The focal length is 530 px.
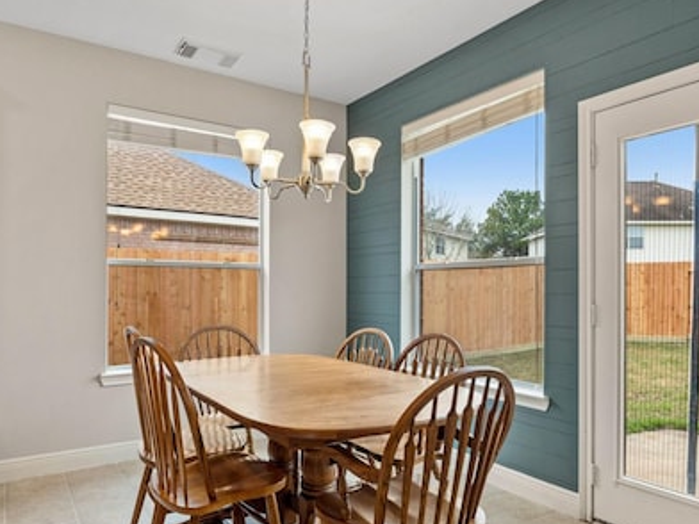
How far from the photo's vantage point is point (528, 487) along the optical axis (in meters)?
3.01

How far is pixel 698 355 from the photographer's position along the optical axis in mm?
2394

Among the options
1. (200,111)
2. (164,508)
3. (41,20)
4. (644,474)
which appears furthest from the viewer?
(200,111)

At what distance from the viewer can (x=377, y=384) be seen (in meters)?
2.30

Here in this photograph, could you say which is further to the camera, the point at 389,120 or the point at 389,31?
the point at 389,120

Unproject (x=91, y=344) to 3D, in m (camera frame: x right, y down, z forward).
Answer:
(-1.70, 0.55, 3.42)

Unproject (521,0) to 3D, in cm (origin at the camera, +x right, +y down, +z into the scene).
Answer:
(95, -145, 308)

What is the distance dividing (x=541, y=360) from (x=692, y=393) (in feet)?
2.60

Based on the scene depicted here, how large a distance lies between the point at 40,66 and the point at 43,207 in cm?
87

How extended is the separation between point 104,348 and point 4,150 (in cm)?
136

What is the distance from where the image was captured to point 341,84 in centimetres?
423

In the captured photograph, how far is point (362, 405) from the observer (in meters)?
1.91

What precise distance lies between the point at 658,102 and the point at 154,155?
10.1 ft

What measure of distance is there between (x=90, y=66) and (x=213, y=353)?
206 centimetres

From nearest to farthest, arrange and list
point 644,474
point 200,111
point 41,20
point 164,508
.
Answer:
point 164,508
point 644,474
point 41,20
point 200,111

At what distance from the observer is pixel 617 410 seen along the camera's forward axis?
8.65ft

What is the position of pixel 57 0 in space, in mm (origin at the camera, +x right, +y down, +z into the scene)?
(-1630, -1452, 2983)

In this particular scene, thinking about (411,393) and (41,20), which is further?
(41,20)

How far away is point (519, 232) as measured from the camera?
3260mm

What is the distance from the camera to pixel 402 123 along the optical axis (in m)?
4.09

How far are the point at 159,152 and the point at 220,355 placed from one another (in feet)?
5.04

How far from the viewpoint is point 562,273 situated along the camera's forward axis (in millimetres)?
2925

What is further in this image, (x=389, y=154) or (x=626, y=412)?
(x=389, y=154)
